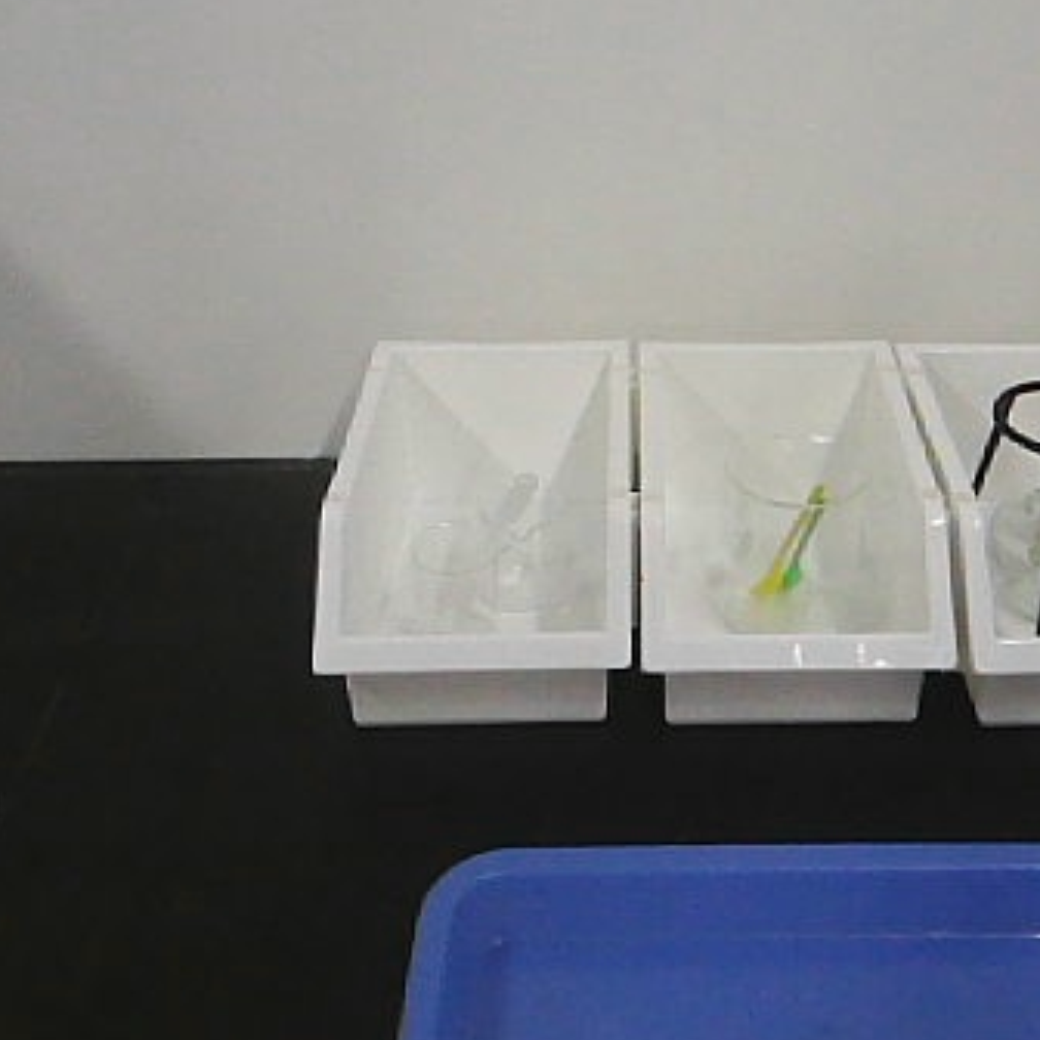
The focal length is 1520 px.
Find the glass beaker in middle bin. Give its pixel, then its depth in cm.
(787, 509), 94.3 cm
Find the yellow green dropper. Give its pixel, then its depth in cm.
(784, 577), 86.0 cm
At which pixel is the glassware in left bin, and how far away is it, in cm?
(490, 574), 88.0 cm
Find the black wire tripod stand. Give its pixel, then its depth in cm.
(1004, 434), 92.9 cm
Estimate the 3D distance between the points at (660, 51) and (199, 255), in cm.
31.8
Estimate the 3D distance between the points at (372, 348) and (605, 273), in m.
0.159
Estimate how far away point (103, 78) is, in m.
0.917
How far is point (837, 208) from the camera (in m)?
0.956
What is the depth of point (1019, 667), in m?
0.747
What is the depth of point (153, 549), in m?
0.927
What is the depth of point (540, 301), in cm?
98.0
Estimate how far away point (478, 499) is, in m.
0.953
